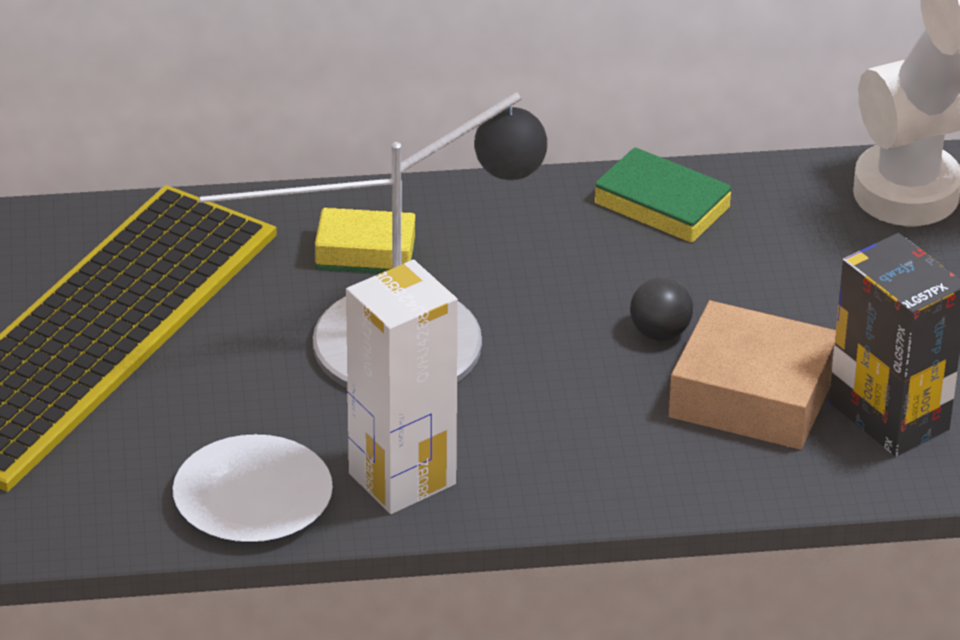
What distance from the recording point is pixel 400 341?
9.602 feet

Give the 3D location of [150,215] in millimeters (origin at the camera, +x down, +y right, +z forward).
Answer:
(-101, -319, 3347)

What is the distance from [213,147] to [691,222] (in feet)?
1.822

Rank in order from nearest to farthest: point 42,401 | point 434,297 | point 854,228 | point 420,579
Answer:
point 434,297 < point 42,401 < point 854,228 < point 420,579

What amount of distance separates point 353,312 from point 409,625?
1.171 m

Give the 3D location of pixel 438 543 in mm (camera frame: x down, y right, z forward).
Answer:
(195, -36, 3016)

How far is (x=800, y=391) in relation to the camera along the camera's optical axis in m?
3.100

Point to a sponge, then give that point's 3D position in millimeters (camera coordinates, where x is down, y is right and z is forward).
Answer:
(663, 194), at (-122, 179, 3367)

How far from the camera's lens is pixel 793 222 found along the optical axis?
11.081ft

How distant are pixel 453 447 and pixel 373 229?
339 millimetres

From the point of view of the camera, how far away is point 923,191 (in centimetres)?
336.1

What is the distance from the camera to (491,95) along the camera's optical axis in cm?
359.6

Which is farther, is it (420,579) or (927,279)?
(420,579)

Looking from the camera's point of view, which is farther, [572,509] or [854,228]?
[854,228]

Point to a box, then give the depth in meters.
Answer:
(896, 344), 3.042 meters

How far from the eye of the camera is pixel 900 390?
3.064 metres

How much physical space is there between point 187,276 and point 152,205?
0.374 feet

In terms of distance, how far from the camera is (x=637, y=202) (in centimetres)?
336.1

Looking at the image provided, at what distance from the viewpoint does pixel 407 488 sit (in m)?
3.038
